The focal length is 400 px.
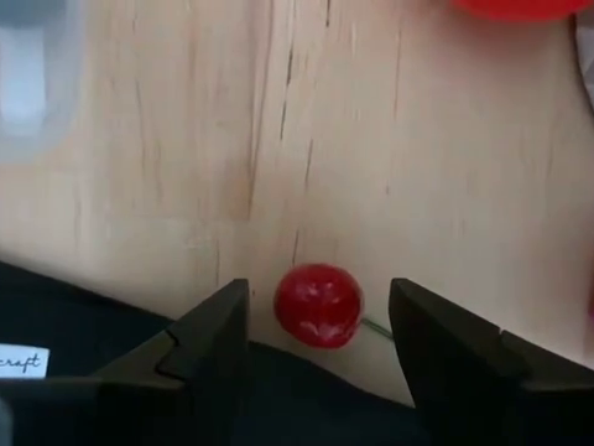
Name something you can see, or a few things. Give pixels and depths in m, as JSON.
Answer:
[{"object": "small red cherry", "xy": [317, 305], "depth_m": 0.107}]

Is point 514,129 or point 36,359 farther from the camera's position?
point 514,129

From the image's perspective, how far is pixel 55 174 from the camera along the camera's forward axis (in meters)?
0.113

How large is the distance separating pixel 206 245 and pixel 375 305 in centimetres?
5.5

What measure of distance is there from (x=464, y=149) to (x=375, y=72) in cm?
3.6

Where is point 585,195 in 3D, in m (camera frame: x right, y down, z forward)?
(0.092, -0.009, 0.130)

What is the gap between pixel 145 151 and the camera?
0.115 meters

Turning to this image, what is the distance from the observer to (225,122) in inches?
4.63

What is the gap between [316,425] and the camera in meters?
0.114

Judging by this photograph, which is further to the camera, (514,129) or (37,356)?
(514,129)

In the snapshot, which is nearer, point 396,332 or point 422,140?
point 396,332

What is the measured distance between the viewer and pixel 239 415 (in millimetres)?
112

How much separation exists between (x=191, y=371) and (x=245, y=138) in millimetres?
75

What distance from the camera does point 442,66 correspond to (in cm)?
12.4

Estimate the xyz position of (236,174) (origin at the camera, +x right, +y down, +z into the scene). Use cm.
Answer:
(-1.8, -1.4, 11.9)

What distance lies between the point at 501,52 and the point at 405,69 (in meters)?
0.031

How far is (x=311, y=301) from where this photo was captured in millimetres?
107

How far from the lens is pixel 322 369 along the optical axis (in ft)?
0.377
